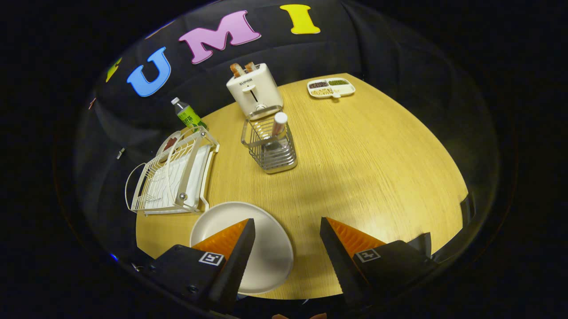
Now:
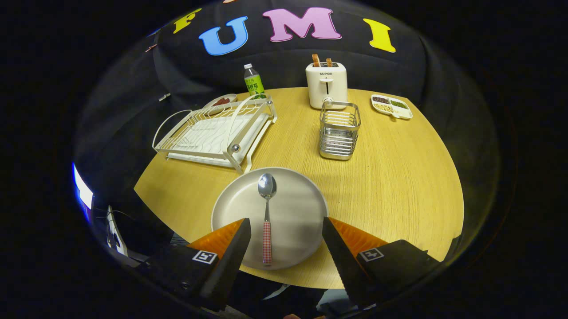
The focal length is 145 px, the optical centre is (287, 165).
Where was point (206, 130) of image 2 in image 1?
[162, 179]
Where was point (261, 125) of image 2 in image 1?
[205, 159]
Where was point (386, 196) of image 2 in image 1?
[352, 192]
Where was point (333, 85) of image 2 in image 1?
[259, 90]
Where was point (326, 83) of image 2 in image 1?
[251, 91]
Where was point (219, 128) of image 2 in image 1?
[173, 172]
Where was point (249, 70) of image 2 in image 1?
[177, 104]
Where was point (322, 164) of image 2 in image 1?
[270, 180]
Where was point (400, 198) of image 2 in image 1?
[370, 188]
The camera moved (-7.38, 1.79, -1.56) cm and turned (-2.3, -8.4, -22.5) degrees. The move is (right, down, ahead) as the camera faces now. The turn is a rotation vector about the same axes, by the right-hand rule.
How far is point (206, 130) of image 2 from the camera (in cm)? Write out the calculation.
Same point in image 1: (162, 179)
Lens distortion: too large to triangulate
Estimated depth: about 47.8 cm
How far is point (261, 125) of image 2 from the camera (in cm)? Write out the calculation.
Same point in image 1: (205, 159)
Lens distortion: too large to triangulate
Estimated depth: about 40.2 cm
